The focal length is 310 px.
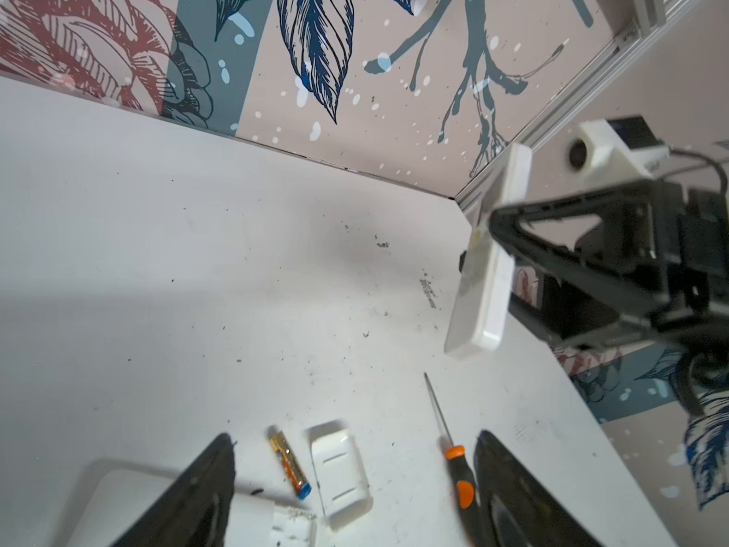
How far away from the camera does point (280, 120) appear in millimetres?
432

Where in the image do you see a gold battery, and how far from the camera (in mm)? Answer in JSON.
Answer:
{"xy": [289, 464], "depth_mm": 218}

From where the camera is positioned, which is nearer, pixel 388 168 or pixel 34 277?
pixel 34 277

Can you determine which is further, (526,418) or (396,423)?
(526,418)

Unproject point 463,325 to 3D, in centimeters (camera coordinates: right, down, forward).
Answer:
(5.4, 2.7, 17.5)

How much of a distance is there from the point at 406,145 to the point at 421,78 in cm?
11.6

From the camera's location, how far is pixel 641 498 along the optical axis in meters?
0.501

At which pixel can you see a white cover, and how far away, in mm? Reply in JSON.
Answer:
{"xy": [340, 471], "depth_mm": 239}

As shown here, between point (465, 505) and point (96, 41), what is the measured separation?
0.530 m

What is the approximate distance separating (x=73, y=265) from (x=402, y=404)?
0.290 m

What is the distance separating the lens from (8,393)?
15.8 centimetres

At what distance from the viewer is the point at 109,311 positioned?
20.5cm

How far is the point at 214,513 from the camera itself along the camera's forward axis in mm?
81

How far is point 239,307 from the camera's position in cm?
26.4

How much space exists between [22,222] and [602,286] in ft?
1.152

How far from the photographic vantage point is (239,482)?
0.653ft

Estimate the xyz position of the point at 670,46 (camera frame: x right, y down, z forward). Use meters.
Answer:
(0.510, -0.355, 0.532)

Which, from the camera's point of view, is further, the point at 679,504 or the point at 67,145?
the point at 679,504

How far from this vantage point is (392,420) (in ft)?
0.973
